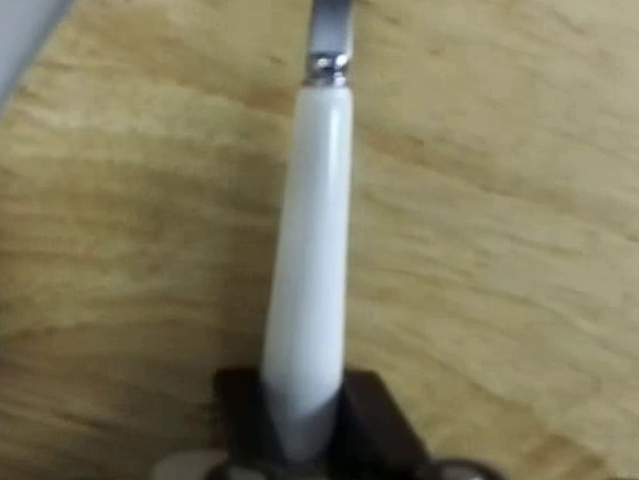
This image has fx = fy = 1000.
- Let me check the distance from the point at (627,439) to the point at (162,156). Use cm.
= 9.4
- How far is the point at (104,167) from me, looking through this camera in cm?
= 16.0
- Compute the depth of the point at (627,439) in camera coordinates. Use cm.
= 18.4
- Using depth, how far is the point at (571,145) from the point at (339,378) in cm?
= 5.2
